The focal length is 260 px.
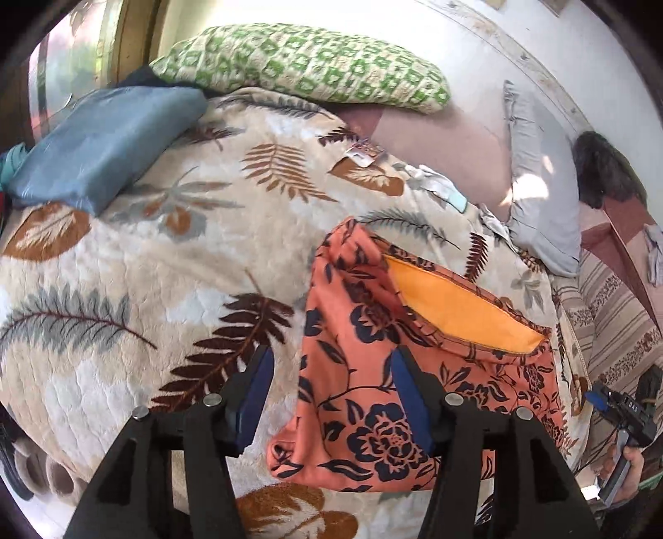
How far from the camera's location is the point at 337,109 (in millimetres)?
512

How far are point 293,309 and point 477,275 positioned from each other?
0.374m

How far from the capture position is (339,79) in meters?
0.391

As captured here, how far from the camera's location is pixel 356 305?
0.737ft

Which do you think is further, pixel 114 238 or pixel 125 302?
pixel 114 238

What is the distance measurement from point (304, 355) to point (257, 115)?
48.0cm

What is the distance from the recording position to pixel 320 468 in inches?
5.92

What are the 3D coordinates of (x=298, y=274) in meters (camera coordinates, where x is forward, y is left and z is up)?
(0.272, 0.034, 0.012)

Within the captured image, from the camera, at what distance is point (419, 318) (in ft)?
0.826

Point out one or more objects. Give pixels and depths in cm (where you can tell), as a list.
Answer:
- green-and-white patterned pillow (298,66)
- blue cushion (99,145)
- white wall (476,37)
- orange garment (369,377): 20.7 cm
- grey pillow (538,178)
- pinkish sheet (448,140): 52.0 cm

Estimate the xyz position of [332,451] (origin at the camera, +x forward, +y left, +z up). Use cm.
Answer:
(16.4, -0.2, -12.6)

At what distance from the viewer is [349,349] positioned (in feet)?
0.702

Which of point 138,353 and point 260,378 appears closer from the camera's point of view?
point 260,378

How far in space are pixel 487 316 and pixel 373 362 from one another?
9.81 inches

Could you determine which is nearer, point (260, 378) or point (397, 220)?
point (260, 378)

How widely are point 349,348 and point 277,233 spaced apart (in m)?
0.159

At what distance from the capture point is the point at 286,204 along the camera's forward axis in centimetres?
32.4

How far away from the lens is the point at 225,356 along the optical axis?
0.633ft
